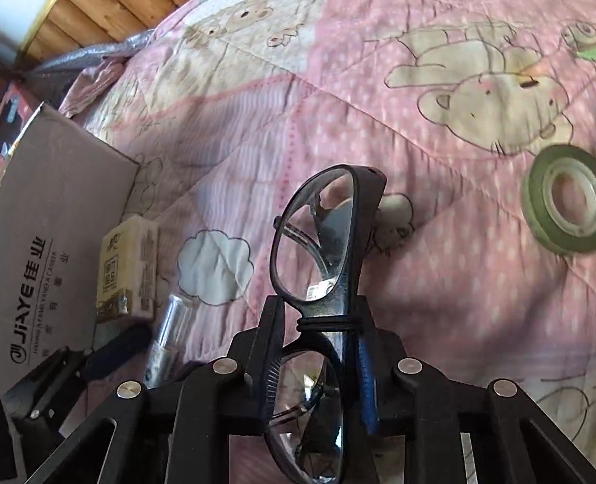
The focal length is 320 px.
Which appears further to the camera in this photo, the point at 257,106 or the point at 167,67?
the point at 167,67

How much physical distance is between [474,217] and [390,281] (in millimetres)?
47

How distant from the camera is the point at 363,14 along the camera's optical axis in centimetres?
20.1

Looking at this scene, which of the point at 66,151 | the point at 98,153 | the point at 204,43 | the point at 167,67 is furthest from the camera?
the point at 167,67

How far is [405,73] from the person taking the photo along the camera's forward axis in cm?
16.5

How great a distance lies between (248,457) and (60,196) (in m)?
0.236

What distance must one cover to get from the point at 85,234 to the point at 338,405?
24.7 cm

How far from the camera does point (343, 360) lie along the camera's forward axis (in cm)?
10.0

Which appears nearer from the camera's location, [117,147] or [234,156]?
[234,156]

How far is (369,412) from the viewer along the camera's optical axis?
0.235 ft

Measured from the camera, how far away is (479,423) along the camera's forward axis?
6.3 cm

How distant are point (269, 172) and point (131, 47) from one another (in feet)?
1.689

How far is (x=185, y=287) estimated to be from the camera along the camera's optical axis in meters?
0.195

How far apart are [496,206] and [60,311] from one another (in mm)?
311

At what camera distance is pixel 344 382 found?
100 mm

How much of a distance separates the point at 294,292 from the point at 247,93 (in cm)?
16.5

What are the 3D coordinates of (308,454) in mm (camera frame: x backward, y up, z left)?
(-101, -80, -3)

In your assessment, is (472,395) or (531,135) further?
(531,135)

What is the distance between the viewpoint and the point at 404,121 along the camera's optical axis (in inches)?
6.11

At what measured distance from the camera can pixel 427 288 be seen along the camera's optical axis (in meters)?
0.126

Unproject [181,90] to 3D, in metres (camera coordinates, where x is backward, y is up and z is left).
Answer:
(-0.294, 0.157, 0.125)

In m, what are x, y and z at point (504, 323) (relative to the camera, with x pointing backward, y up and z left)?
(-0.103, -0.033, -0.080)

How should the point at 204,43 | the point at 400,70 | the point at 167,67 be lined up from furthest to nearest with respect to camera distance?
the point at 167,67
the point at 204,43
the point at 400,70
